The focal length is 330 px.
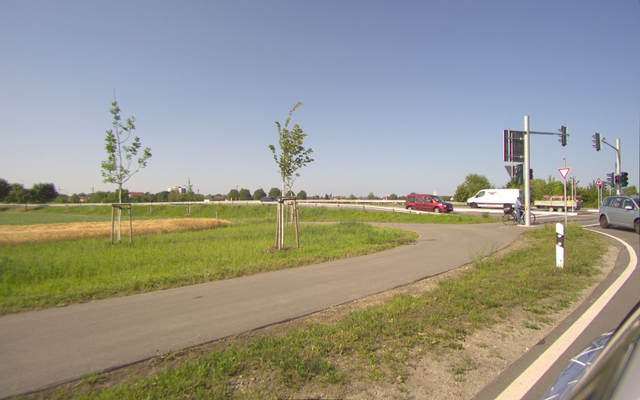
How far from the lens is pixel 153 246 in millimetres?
13618

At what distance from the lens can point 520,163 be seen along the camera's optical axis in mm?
19095

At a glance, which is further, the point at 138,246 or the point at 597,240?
the point at 138,246

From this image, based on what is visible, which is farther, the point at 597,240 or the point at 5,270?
the point at 597,240

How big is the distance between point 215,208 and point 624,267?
178 ft

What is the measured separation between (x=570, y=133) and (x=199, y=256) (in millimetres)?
24617

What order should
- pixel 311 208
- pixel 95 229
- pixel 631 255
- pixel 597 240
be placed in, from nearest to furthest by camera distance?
1. pixel 631 255
2. pixel 597 240
3. pixel 95 229
4. pixel 311 208

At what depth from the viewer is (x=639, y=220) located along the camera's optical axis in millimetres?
14428

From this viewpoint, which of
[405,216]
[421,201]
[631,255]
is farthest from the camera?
[421,201]

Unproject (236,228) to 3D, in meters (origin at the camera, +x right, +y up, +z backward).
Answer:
(-5.32, -2.05, -22.07)

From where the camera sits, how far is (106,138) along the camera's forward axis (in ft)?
42.8

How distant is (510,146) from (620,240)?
8487mm

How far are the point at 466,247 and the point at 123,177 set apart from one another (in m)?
14.1

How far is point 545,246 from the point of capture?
403 inches

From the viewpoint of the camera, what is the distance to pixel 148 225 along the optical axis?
20696 millimetres

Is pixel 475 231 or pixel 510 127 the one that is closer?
pixel 475 231

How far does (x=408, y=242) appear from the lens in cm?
1337

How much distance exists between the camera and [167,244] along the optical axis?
14314mm

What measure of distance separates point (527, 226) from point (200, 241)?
16994 mm

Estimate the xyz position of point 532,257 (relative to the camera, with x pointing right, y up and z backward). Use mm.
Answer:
(5648, -1539, -8609)

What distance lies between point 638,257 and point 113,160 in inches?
697

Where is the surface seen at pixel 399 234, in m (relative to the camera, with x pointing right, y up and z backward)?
(3.91, -1.72, -15.38)

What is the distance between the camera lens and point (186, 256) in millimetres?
10177
